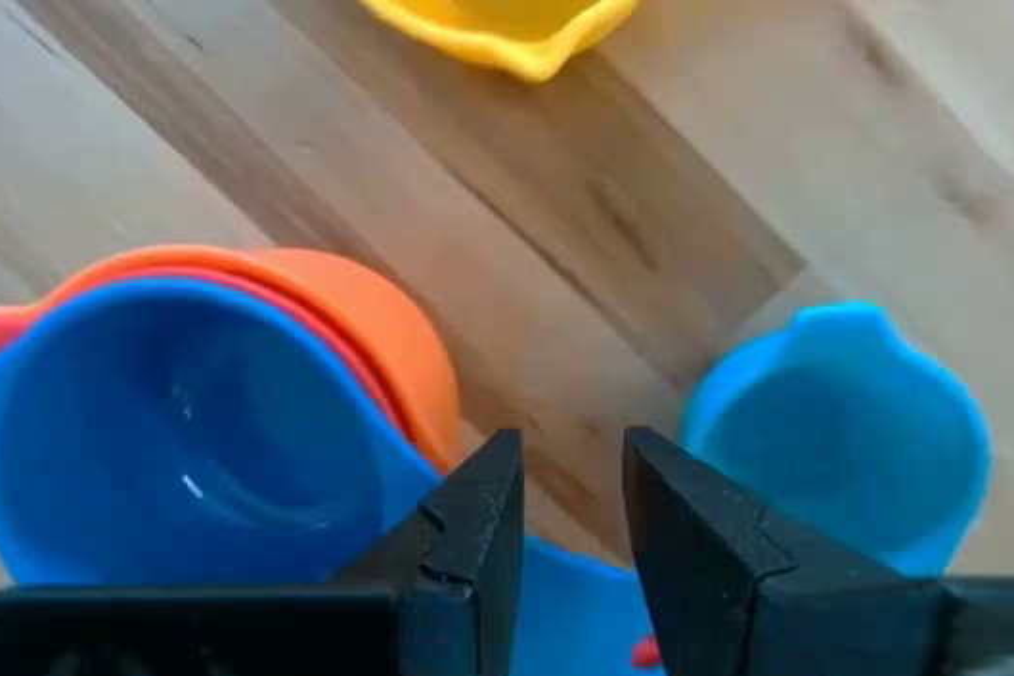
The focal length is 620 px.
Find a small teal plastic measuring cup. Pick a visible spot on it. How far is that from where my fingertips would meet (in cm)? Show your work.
Where the fingertips would meet: at (583, 454), depth ≈ 10.9 cm
Small teal plastic measuring cup: at (835, 420), depth ≈ 12.8 cm
Forward = object depth − fingertip depth = 12.8 − 10.9 = 1.9 cm
Right of the fingertips ≈ 5.4 cm
Down from the fingertips ≈ -0.4 cm
Straight-line distance = √(forward² + right² + down²) = √(1.9² + 5.4² + (-0.4)²) = 5.7 cm
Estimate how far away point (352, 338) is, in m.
0.11
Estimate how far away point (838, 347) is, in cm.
11.9
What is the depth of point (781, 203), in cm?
14.6
